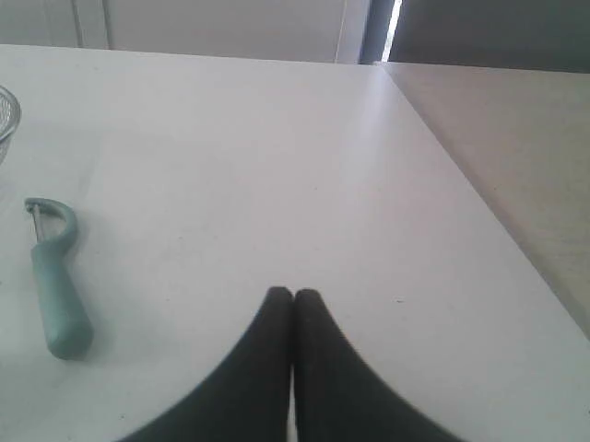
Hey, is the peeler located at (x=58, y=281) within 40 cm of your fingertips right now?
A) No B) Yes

B

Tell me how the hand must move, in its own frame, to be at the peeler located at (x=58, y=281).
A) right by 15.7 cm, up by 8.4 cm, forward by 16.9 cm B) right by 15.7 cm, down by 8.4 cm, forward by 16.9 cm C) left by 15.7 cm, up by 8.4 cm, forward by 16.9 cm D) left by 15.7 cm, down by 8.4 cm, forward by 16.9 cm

D

